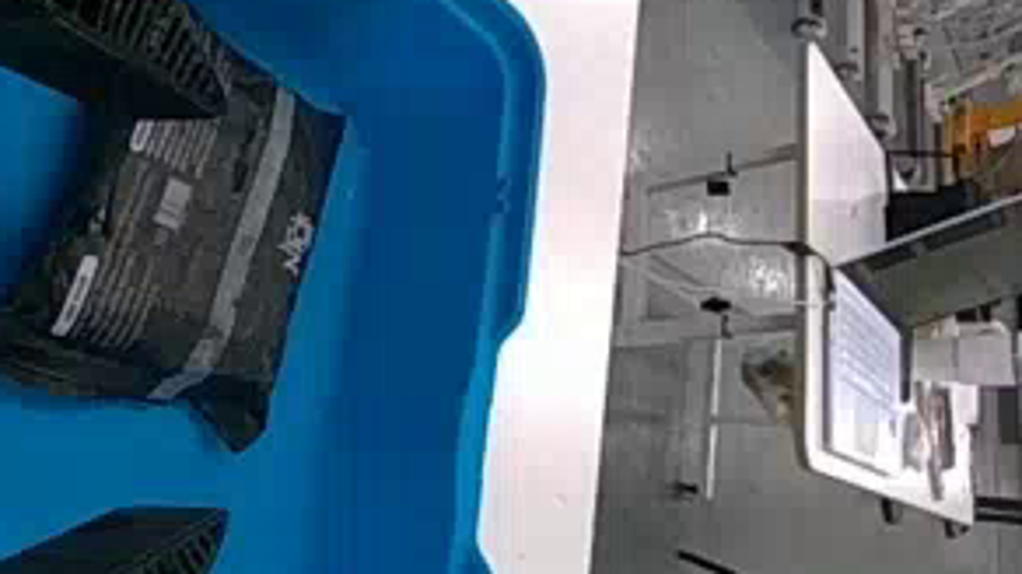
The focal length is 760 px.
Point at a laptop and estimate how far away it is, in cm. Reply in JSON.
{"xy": [964, 264], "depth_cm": 103.8}
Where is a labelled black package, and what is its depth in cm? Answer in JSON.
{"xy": [145, 316], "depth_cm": 21.6}
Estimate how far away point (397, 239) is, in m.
0.307
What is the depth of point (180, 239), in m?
0.225
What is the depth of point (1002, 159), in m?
3.929
